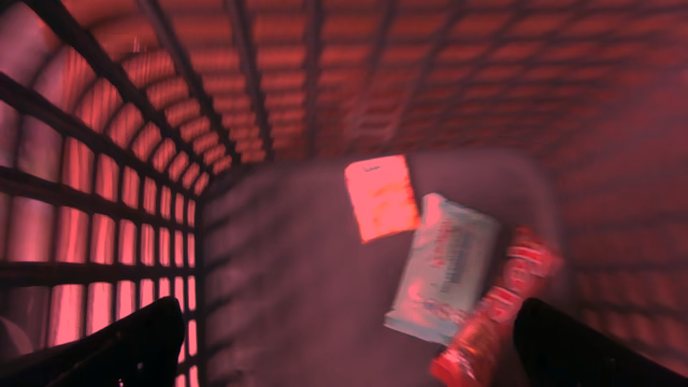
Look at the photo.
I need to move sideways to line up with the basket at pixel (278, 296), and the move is 62 millimetres left.
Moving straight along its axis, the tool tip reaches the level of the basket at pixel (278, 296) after 175 millimetres.
